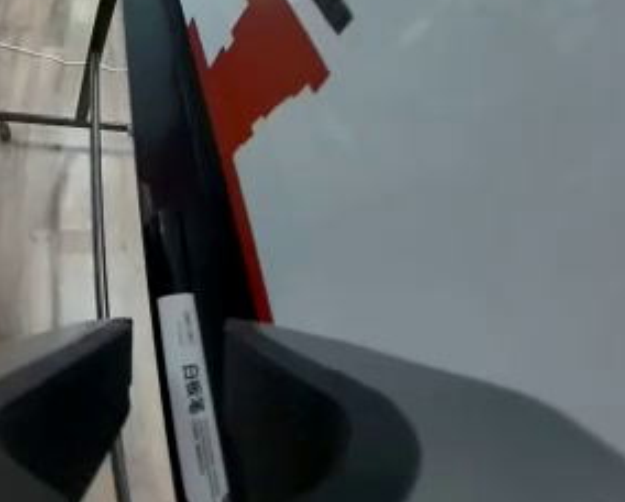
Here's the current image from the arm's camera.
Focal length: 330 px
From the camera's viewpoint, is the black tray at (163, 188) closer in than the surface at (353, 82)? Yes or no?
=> No.
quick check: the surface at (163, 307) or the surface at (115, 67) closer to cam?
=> The surface at (163, 307).
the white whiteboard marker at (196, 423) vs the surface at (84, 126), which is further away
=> The surface at (84, 126).
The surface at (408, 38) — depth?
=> 92 millimeters.
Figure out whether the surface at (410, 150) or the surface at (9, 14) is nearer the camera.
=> The surface at (410, 150).
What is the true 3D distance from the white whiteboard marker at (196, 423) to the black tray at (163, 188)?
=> 109 millimeters.
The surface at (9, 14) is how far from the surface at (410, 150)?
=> 1670 millimeters.
